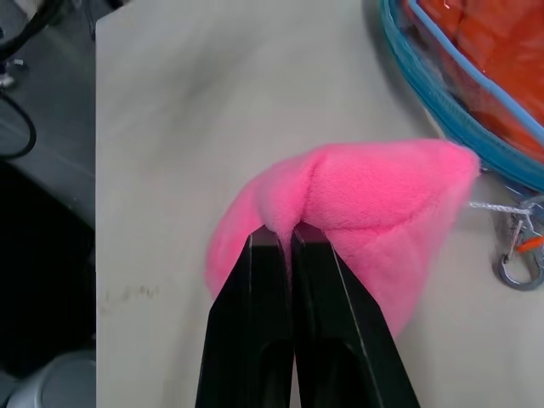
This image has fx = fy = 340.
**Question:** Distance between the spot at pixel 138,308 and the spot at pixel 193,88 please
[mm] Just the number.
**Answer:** 191

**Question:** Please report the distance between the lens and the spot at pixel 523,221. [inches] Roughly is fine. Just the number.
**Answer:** 5

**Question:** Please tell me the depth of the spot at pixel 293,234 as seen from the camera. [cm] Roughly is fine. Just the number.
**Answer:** 8

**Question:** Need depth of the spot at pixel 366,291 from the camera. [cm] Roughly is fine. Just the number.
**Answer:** 7

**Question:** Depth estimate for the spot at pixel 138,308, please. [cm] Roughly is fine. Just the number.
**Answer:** 19

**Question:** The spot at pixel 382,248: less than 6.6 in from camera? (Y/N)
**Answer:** Y

